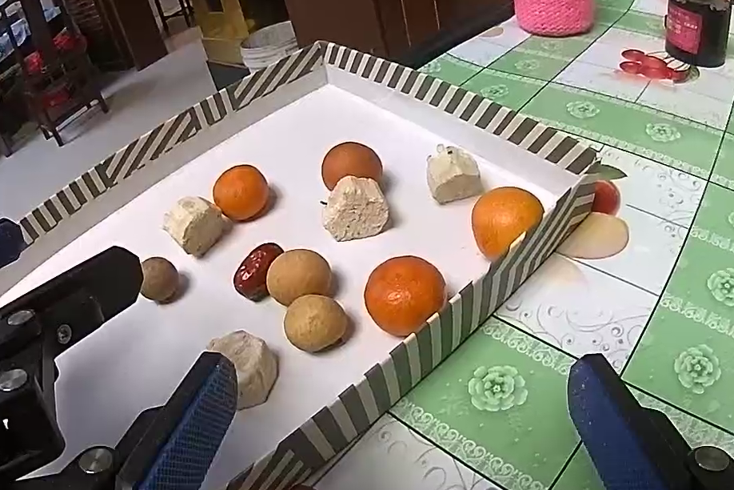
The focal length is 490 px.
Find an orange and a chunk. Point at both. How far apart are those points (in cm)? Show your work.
Orange: pixel (402, 290), depth ≈ 18.3 cm
Chunk: pixel (193, 221), depth ≈ 22.9 cm
Difference across the image ≈ 10.6 cm
Depth difference = 22.9 - 18.3 = 4.6 cm
Distance = √(difference across the image² + depth difference²) = √(10.6² + 4.6²) = 11.6 cm
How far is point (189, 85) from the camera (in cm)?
257.6
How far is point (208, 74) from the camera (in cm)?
266.2
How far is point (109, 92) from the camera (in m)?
2.900
